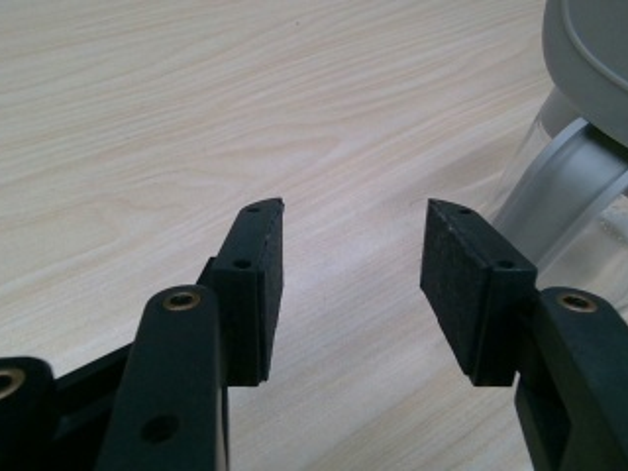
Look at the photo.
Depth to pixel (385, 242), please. approx. 0.20m
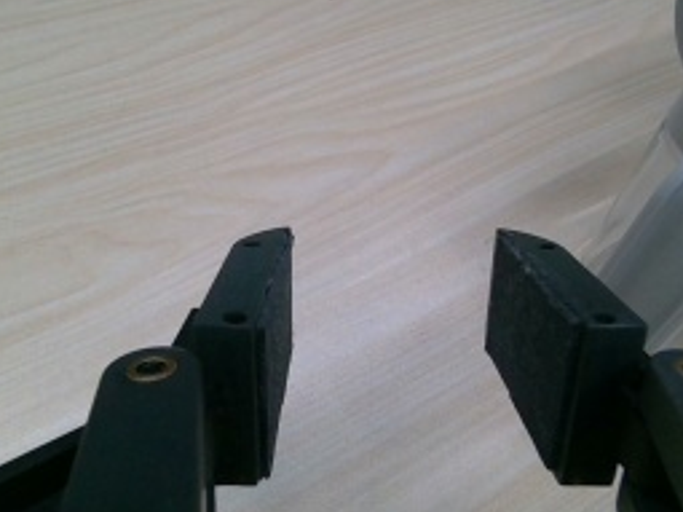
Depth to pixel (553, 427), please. approx. 0.08m
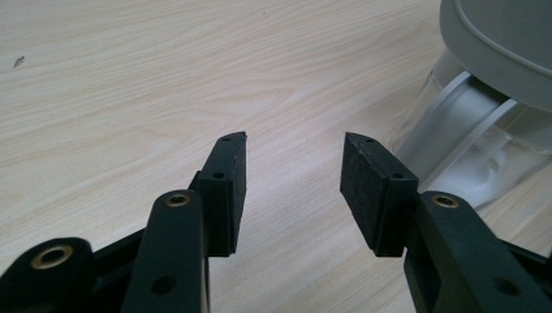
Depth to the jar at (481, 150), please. approx. 0.14m
